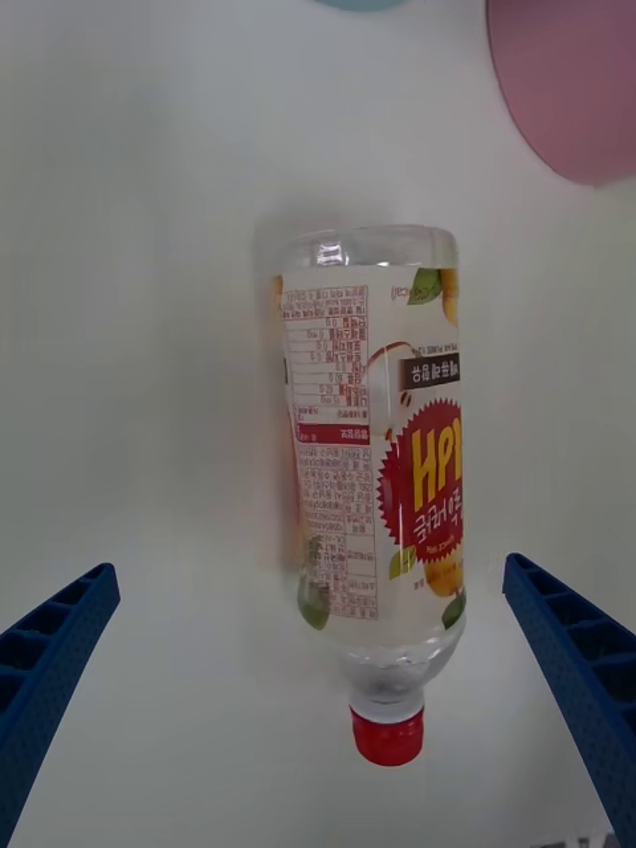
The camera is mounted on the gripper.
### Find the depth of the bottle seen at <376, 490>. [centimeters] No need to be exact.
around 17 centimeters

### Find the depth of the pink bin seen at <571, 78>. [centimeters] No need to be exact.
around 22 centimeters

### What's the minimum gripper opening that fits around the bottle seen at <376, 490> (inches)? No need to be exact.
around 3 inches

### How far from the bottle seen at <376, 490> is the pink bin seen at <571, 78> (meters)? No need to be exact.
around 0.20 meters

